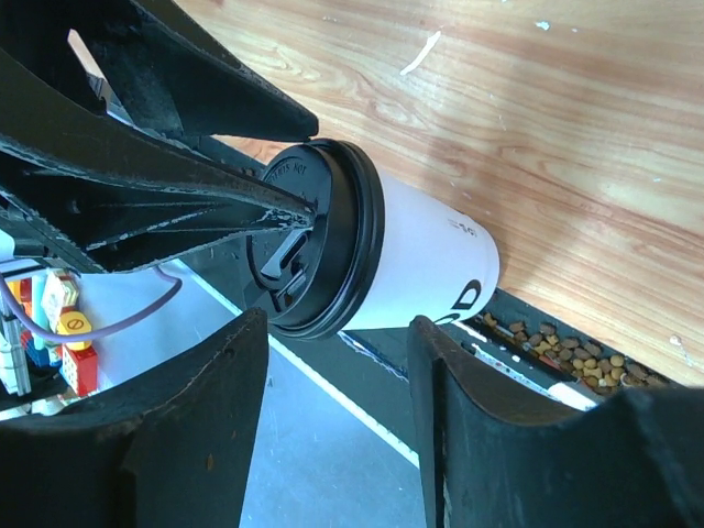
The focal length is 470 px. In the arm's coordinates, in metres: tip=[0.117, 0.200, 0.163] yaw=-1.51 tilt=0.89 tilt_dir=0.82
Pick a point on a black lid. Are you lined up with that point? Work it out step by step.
Black lid: pixel (312, 264)
Where the gripper would land if it went straight down: (527, 234)
Offset right in the image ≈ -0.028 m
Offset up in the image ≈ 0.009 m, ignoring height (the point only appears below the landing spot because of the viewpoint)
Image right, in the arm's axes = (cos(yaw), sin(yaw)) = (cos(-1.51), sin(-1.51)) = (0.061, -0.998)
Image up, in the arm's axes = (-sin(yaw), cos(yaw)) = (0.998, 0.061)
Move = offset right × image right + offset up × image up = -0.028 × (0.061, -0.998) + 0.009 × (0.998, 0.061) = (0.007, 0.028) m
Goal = tip + move = (0.117, 0.200) + (0.007, 0.028) = (0.124, 0.228) m
Distance to move = √(0.007² + 0.028²) = 0.029 m
Lined up (within 0.02 m)? 0.029 ≥ 0.02, so no
